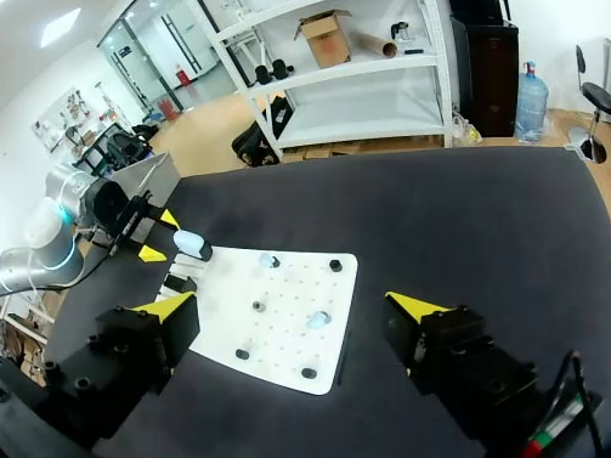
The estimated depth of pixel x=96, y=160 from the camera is 267.2 centimeters.
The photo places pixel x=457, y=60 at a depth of 112.7 centimeters.
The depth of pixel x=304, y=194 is 38.7 centimeters.
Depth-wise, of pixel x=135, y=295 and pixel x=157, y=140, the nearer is pixel x=135, y=295.
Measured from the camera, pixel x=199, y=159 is 232.2 centimeters away.
